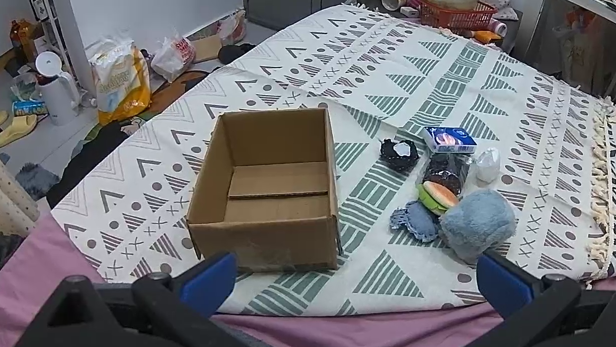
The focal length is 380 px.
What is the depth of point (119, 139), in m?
1.019
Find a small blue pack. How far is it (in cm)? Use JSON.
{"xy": [450, 139], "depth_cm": 54.4}
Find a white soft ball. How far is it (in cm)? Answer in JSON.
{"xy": [487, 164], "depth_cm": 50.3}
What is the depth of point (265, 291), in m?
0.390
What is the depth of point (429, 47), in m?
0.812
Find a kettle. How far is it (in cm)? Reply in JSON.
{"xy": [55, 86], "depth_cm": 108.6}
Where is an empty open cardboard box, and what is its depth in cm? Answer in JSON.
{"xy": [266, 189], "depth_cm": 51.0}
